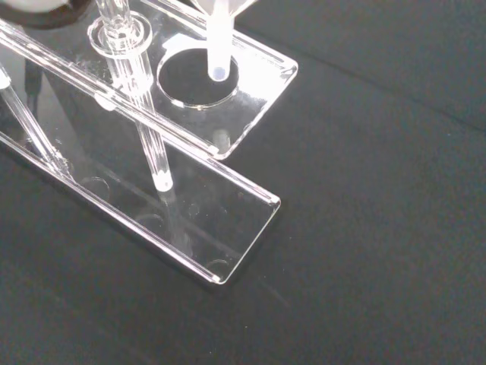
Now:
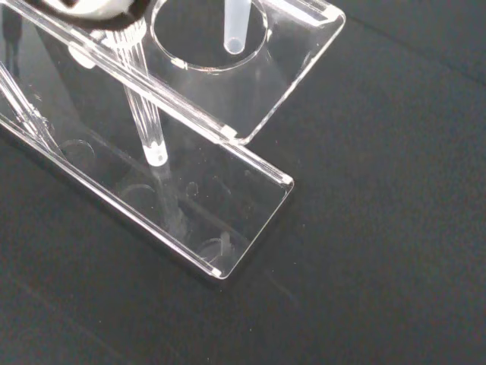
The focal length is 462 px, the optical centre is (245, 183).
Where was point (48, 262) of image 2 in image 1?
[72, 275]
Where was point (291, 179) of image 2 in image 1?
[278, 199]
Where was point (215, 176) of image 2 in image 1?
[213, 199]
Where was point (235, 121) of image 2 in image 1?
[218, 142]
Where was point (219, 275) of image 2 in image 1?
[218, 281]
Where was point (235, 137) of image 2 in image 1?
[218, 153]
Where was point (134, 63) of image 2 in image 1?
[144, 104]
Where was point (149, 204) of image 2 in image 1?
[157, 224]
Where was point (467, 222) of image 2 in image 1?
[432, 231]
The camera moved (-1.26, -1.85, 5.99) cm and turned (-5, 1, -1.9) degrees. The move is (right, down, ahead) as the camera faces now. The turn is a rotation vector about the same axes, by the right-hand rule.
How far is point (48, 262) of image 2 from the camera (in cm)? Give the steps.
In image 1: (72, 275)
Lens distortion: small
Without the rotation = (72, 275) rotated by (5, -1, 1.9) degrees = (63, 228)
Parallax in y = 228 - 262 = -34 px
Pixels from centre = 228 - 183 = 45 px
Depth = (focal length × move down - pixels from centre × move ahead) / parallax = (462 × (-1.85) - 45 × 5.99) / (-34) = (-854.7 - 269.55) / (-34) = -1124.25 / (-34) = 33.1 cm
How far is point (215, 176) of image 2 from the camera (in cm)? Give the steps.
In image 1: (213, 199)
Lens distortion: small
Without the rotation = (213, 199) rotated by (5, -1, 1.9) degrees = (205, 157)
Parallax in y = 157 - 176 = -19 px
Pixels from centre = 157 - 183 = -26 px
Depth = (focal length × move down - pixels from centre × move ahead) / parallax = (462 × (-1.85) - (-26) × 5.99) / (-19) = (-854.7 - (-155.74)) / (-19) = -698.96 / (-19) = 36.8 cm
